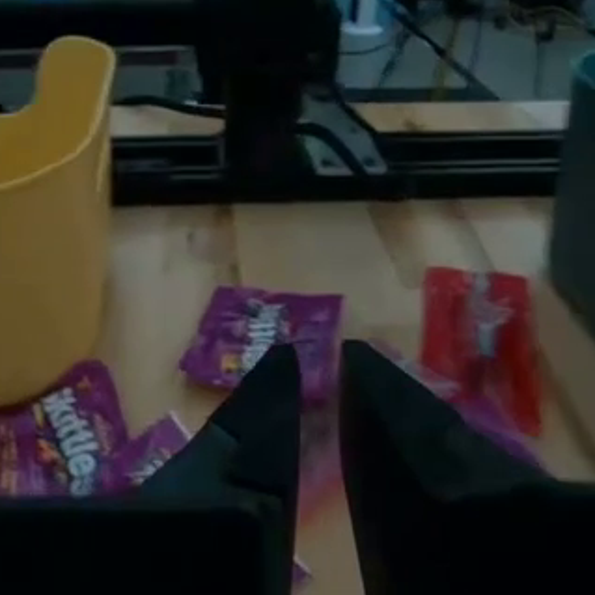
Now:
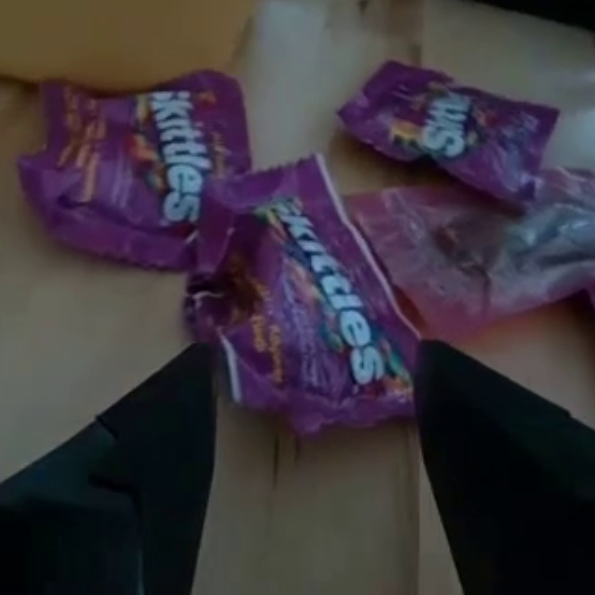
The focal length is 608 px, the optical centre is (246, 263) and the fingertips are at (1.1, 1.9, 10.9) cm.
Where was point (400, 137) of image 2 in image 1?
[229, 367]
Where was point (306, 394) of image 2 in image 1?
out of view
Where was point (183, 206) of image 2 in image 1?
[85, 485]
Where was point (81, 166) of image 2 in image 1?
[5, 486]
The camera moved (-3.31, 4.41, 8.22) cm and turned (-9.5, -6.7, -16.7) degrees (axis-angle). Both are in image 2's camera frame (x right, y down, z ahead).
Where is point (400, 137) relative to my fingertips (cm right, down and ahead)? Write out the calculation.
In image 1: (229, 367)
Lens distortion: small
Corrected for the turn = (229, 367) rotated by (9.5, 6.7, 16.7) degrees = (285, 268)
Parallax in y = 268 - 137 = 131 px
Pixels from centre = 268 - 263 = 5 px
Depth = (focal length × move down - pixels from centre × move ahead) / parallax = (608 × 4.41 - 5 × 8.22) / 131 = (2681.28 - 41.1) / 131 = 2640.18 / 131 = 20.2 cm
Right of the camera = (x - centre x) × depth / focal length = (400 - 246) × 20.2 / 608 = 5.1 cm
Down from the camera = (y - centre y) × depth / focal length = (137 - 263) × 20.2 / 608 = -4.2 cm
From the fingertips = (right, down, depth) - fingertips = (5.1, -4.2, 20.2) - (1.1, 1.9, 10.9) = (4.0, -6.1, 9.3) cm
Is that point where the fingertips would close? no
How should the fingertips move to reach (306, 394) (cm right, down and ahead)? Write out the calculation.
In image 1: out of view, so can't triangulate
Depth by eye ≈ 12.0 cm
Right of the camera = (x - centre x) × depth / focal length = (306 - 246) × 12.0 / 608 = 1.2 cm
Down from the camera = (y - centre y) × depth / focal length = (394 - 263) × 12.0 / 608 = 2.6 cm
From the fingertips = (right, down, depth) - fingertips = (1.2, 2.6, 12.0) - (1.1, 1.9, 10.9) = (0.1, 0.7, 1.1) cm
Is that point where the fingertips would close? maybe
